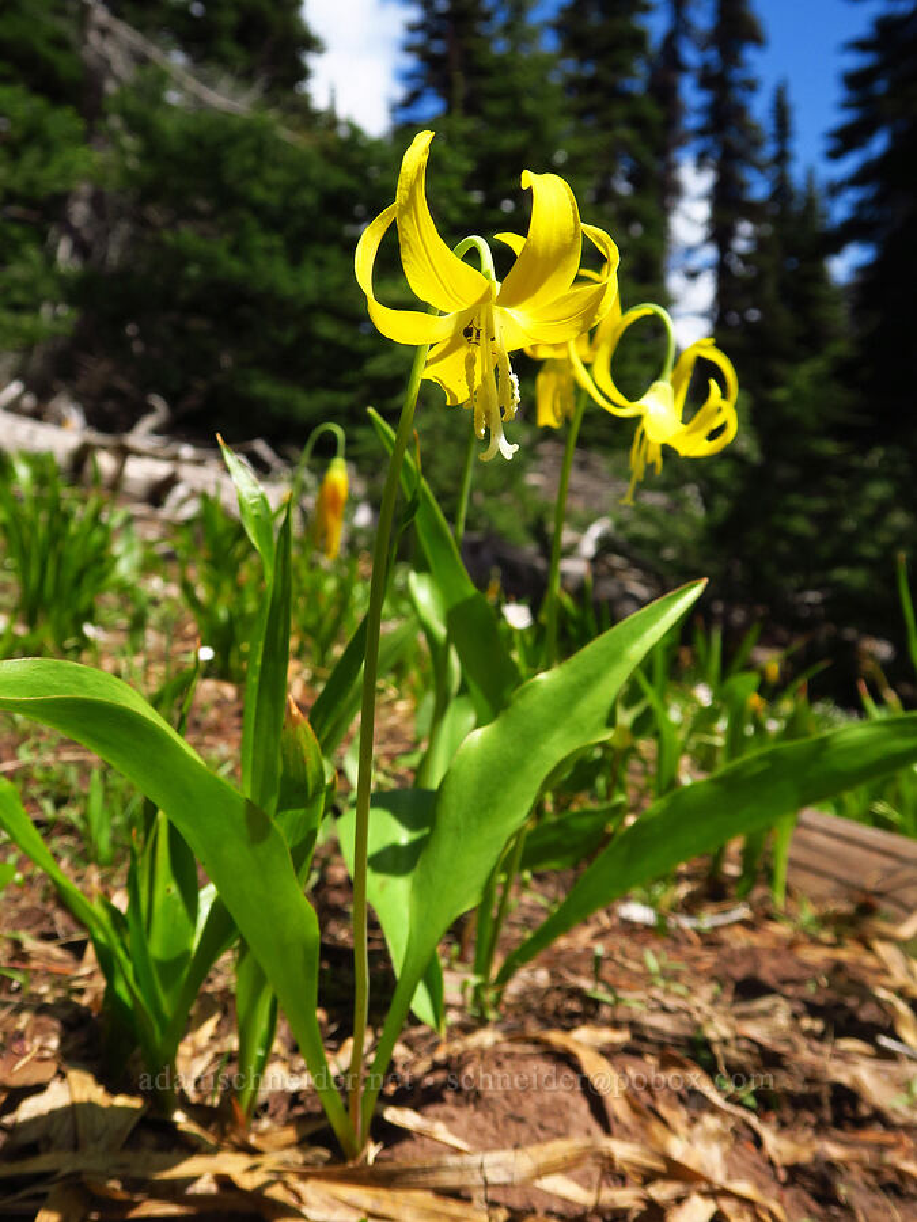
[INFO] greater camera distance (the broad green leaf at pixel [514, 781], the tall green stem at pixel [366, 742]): the broad green leaf
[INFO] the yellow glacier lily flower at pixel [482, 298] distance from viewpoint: 8.0 in
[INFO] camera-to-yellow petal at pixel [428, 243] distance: 7.6 in
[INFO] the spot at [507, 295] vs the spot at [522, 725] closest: the spot at [507, 295]
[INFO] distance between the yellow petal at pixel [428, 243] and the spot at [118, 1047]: 9.3 in
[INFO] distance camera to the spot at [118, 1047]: 11.2 in
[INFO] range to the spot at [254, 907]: 9.2 in
